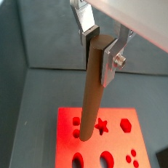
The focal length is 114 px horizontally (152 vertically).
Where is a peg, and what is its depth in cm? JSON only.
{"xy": [91, 91], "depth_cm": 14.2}
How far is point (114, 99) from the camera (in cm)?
41.8
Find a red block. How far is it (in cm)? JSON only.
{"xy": [116, 153], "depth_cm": 28.1}
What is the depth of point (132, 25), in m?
0.070
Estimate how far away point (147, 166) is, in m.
0.280
